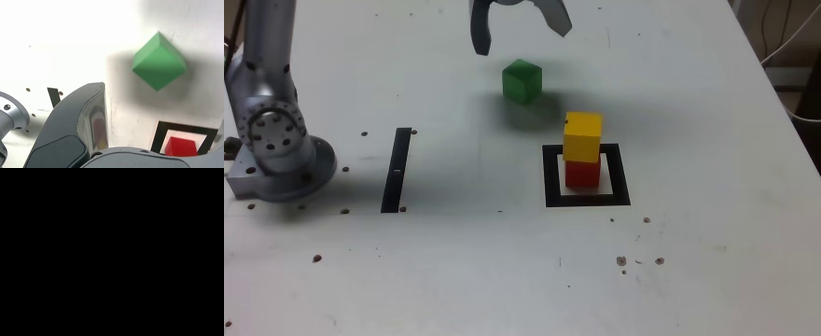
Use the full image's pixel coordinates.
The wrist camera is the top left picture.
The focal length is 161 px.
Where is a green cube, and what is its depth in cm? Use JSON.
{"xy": [159, 61], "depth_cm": 16.0}
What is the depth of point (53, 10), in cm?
19.2
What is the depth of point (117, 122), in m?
0.29
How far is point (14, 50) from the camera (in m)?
0.24
